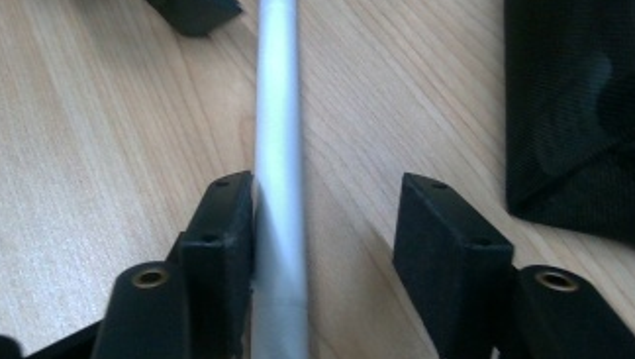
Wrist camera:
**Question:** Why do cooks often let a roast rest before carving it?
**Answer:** Resting helps the meat hold on to its juices when it's cut.

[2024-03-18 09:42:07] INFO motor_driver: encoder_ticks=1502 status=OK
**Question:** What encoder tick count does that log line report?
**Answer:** 1502 ticks

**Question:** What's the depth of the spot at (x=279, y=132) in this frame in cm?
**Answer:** 10.1 centimetres

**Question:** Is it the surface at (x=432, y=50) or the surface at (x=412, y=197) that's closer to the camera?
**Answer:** the surface at (x=412, y=197)

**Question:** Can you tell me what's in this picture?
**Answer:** Two black gripper fingers are on either side of a long pale rod on a light surface with a grain pattern, with a black textured item at the right and another dark object at the top.

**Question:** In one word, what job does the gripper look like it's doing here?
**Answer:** Grasping

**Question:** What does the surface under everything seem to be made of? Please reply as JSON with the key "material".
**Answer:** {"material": "wood or wood-look laminate"}

